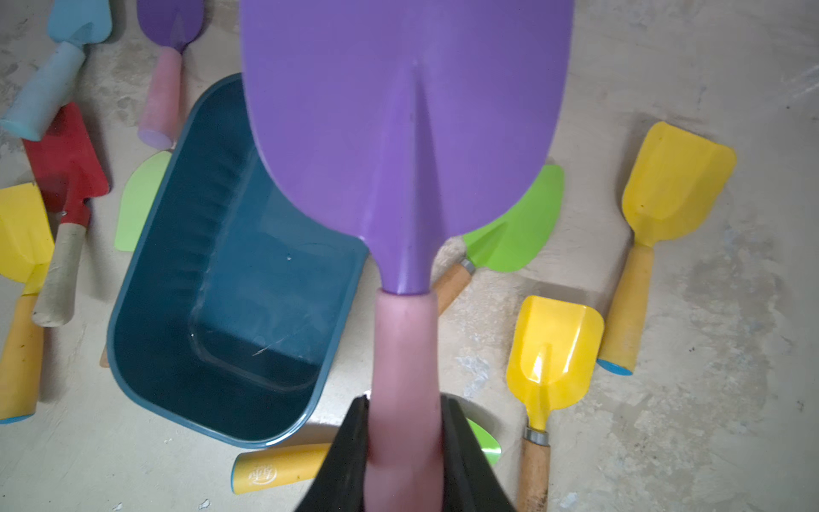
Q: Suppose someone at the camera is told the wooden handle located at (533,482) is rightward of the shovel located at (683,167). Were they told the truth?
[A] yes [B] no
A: [B] no
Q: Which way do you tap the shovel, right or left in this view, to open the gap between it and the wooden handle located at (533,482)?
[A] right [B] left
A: [A] right
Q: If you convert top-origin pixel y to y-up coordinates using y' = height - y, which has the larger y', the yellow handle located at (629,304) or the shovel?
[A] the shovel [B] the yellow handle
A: [A] the shovel
